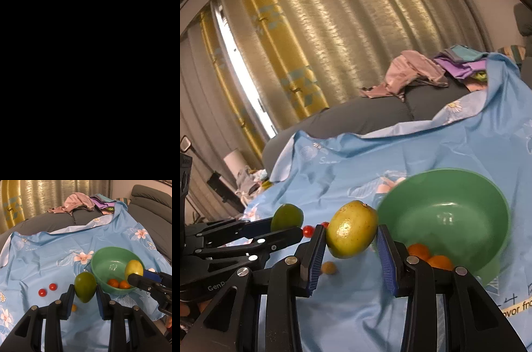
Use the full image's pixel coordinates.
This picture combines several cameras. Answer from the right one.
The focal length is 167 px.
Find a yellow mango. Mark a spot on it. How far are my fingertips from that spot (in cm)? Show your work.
Where the fingertips would meet: pixel (352, 231), depth ≈ 12.9 cm
Yellow mango: pixel (352, 229), depth ≈ 10.5 cm
Ahead = object depth − fingertip depth = 10.5 − 12.9 = -2.4 cm
Right of the fingertips ≈ 0.0 cm
Down from the fingertips ≈ -0.8 cm
Total distance = √(ahead² + right² + down²) = √((-2.4)² + 0.0² + (-0.8)²) = 2.5 cm
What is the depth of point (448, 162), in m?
0.390
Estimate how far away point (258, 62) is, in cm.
81.6
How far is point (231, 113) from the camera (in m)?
1.062
